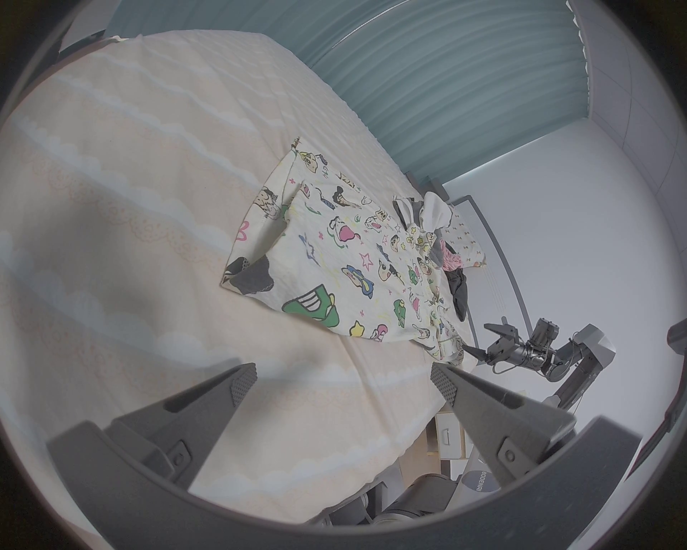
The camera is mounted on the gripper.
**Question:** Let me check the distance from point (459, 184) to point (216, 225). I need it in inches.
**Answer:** About 86.5in, straight-line.

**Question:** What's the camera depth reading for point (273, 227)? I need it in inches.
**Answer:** Its depth is about 6.1in.

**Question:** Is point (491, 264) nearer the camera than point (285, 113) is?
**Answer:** Nope

